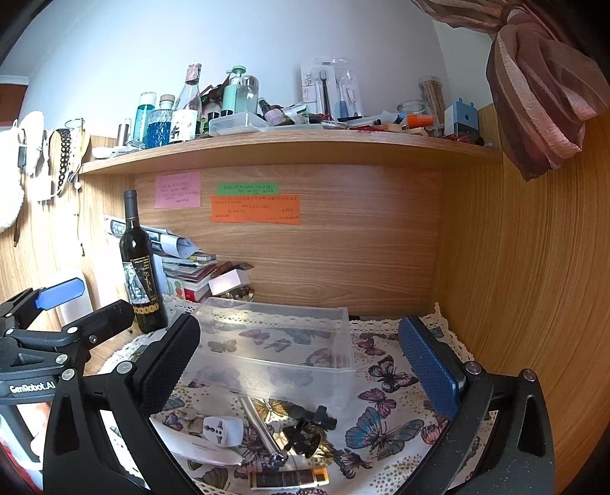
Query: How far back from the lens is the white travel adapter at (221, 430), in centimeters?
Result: Looks like 18.2 centimeters.
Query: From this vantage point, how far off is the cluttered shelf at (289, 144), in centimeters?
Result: The depth is 27.4 centimeters.
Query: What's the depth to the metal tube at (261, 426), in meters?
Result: About 0.216 meters.
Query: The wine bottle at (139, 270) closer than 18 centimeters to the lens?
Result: No.
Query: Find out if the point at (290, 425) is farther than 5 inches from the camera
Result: Yes.
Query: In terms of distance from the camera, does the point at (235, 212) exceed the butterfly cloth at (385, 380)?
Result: Yes.
